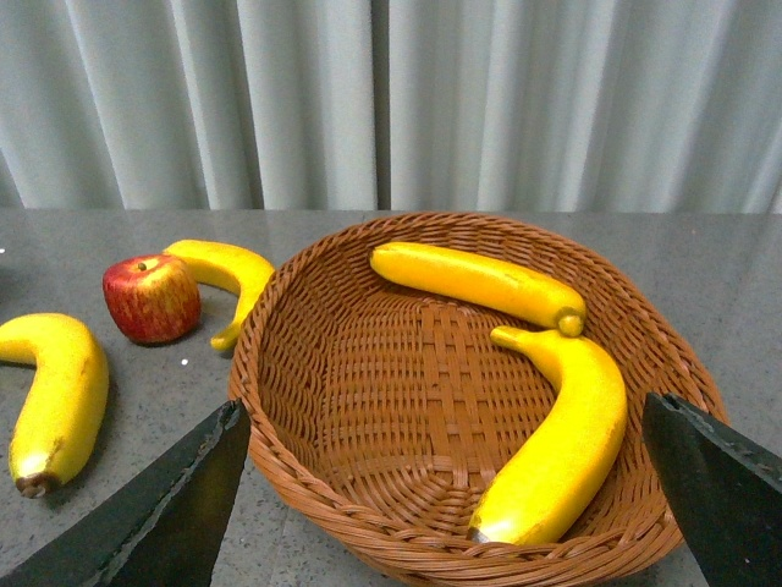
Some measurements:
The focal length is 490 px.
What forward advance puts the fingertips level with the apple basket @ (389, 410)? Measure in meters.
The apple basket @ (389, 410): 0.157 meters.
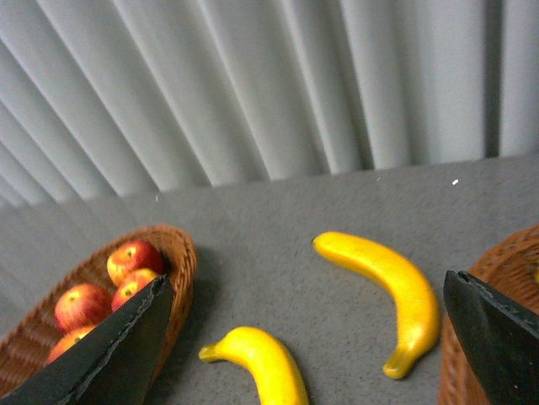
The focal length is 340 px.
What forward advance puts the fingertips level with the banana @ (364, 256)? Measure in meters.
The banana @ (364, 256): 0.210 meters.
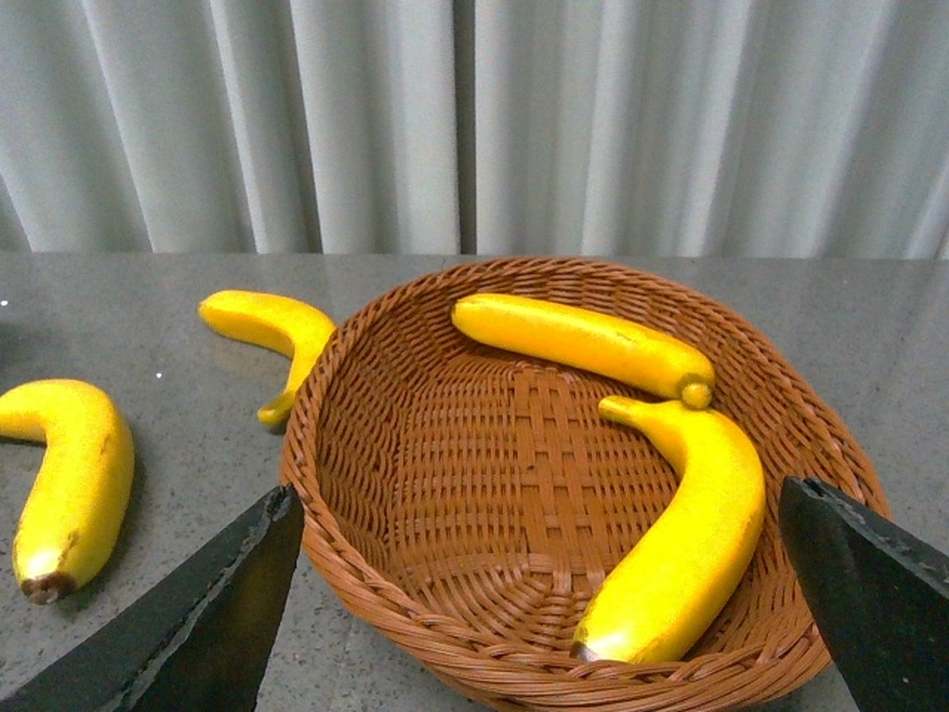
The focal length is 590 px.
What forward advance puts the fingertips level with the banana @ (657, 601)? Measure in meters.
The banana @ (657, 601): 0.066 meters.
